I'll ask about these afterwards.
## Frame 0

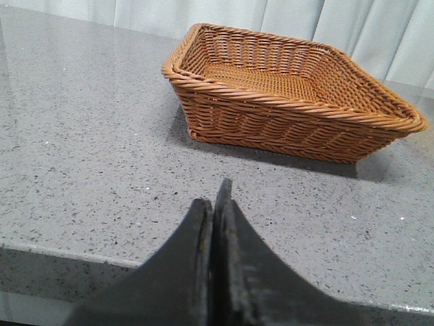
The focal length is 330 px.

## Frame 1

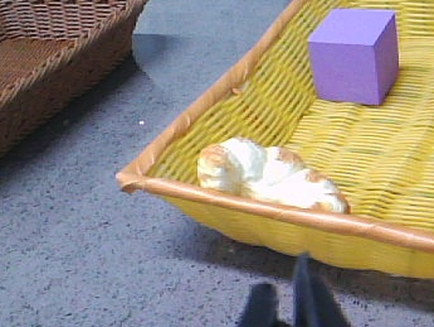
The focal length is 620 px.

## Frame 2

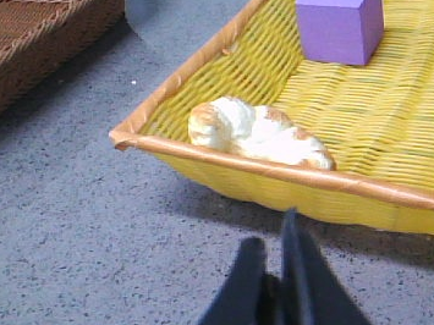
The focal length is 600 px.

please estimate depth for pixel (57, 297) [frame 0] approx. 0.190 meters
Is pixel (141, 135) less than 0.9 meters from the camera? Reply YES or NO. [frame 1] YES
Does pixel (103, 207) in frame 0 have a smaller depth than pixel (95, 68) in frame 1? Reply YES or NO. YES
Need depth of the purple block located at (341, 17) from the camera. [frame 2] approx. 0.494 meters
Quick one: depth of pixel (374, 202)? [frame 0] approx. 0.285 meters
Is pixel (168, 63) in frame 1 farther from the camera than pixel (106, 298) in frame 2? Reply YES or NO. YES
